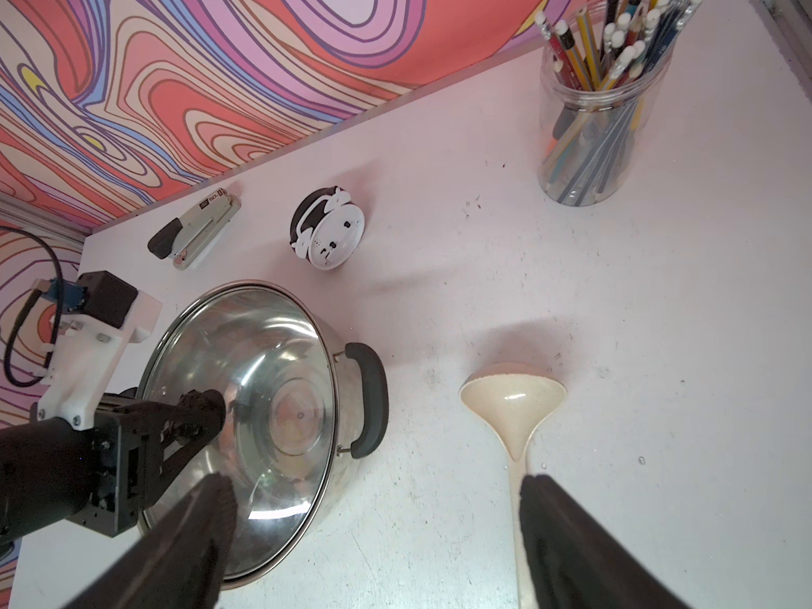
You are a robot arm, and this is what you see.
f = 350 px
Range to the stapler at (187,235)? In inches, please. Close to 22.2 inches.
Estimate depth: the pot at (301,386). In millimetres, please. 453 millimetres, roughly.
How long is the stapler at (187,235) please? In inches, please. Around 5.7 inches long.
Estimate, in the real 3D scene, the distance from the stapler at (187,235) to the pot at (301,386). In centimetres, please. Around 31.1 centimetres.
